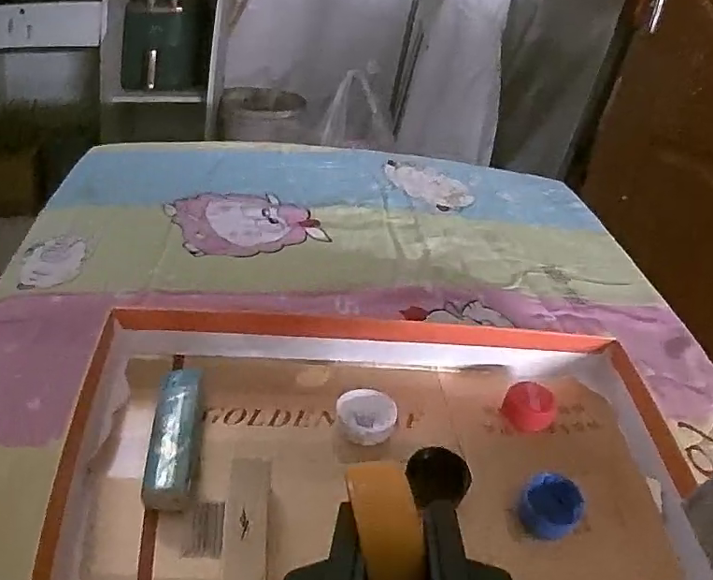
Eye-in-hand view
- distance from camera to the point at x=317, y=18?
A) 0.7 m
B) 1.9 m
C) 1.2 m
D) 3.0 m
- B) 1.9 m
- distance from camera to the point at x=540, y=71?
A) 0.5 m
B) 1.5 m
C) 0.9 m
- B) 1.5 m
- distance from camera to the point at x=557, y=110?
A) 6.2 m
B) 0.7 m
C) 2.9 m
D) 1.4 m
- D) 1.4 m
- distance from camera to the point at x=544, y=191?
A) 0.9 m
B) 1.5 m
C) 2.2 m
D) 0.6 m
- D) 0.6 m
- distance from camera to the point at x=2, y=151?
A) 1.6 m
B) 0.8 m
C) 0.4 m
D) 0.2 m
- A) 1.6 m
